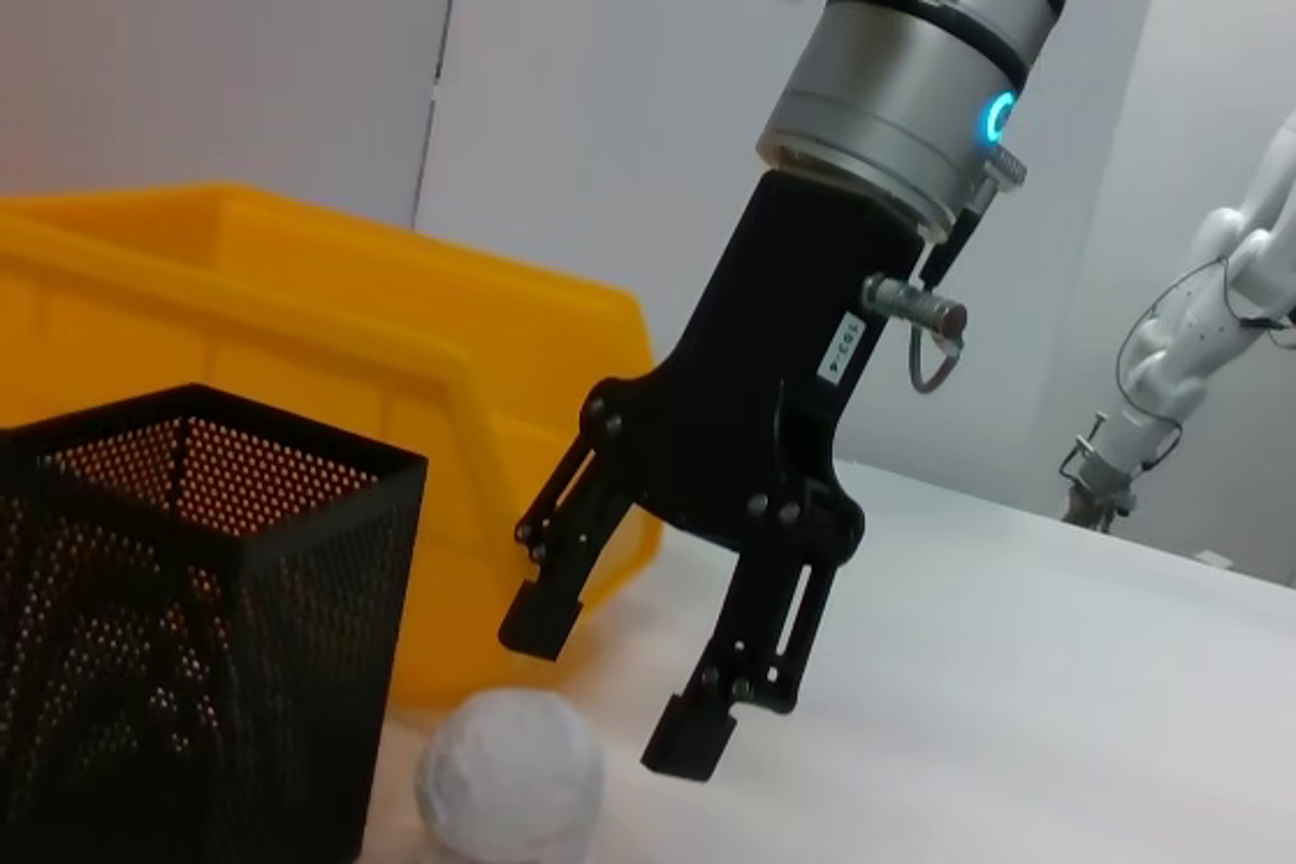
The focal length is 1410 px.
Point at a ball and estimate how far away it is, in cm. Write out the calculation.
Position in the image: (513, 765)
Endpoints: (418, 777), (601, 777)
Size in pixels = 601 - 418 = 183 px
Physical size ≈ 4.7 cm
Distance from the camera = focal length × physical size / size in pixels = 1410 × 4.7 / 183 = 36.2 cm
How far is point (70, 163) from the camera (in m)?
0.574
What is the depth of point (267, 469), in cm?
36.4
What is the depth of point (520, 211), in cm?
87.7
